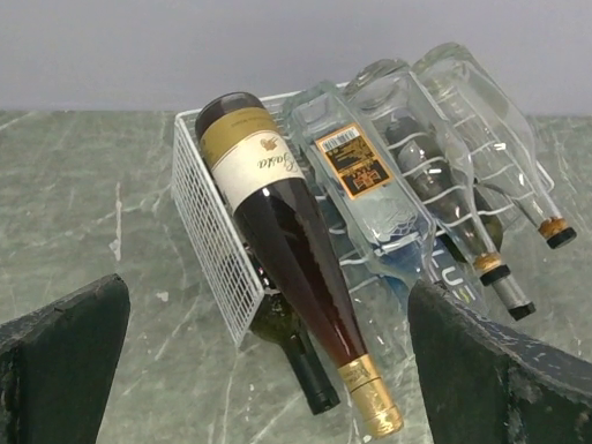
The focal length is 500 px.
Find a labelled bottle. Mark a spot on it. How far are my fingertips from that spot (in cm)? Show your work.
Where the fingertips would meet: pixel (266, 283), depth ≈ 14.9 cm
Labelled bottle: pixel (249, 158), depth ≈ 43.4 cm
Ahead = object depth - fingertip depth = 43.4 - 14.9 = 28.5 cm
Right of the fingertips ≈ -2.6 cm
Down from the fingertips ≈ -7.5 cm
Total distance = sqrt(ahead^2 + right^2 + down^2) = sqrt(28.5^2 + (-2.6)^2 + (-7.5)^2) = 29.6 cm
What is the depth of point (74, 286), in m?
0.523
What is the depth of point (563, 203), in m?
0.755
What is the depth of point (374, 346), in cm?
56.4
